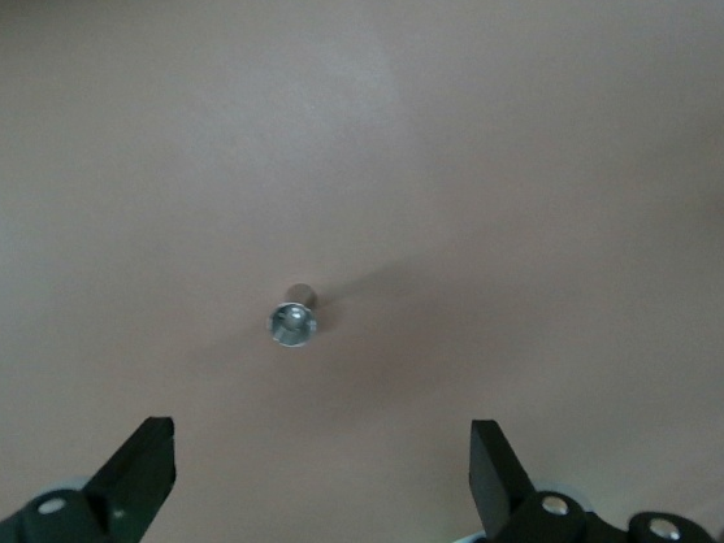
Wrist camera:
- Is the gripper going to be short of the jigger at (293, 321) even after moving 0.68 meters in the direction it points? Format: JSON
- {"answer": false}
